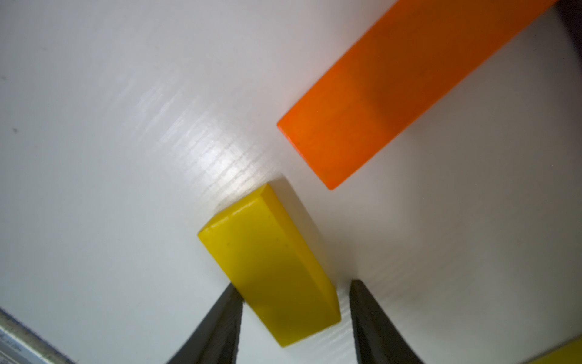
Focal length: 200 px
**Give me the depth of pixel <123, 329>. Tell me briefly.**
Roughly 103 millimetres.

**how far away is pixel <282, 21> from the long orange block at <403, 85>
Tell me briefly.**
43 millimetres or so.

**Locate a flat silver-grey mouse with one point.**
There isn't a flat silver-grey mouse in this view.

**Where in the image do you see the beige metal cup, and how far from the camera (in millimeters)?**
This image doesn't seem to have a beige metal cup in it.

**So how much further back is pixel <408, 296> than the short yellow block at <267, 261>, then? Answer in a sentence.**
Pixel <408, 296> is farther by 22 millimetres.

**Measure pixel <412, 297> to pixel <423, 141>, straight line. Tell me briefly.**
68 millimetres

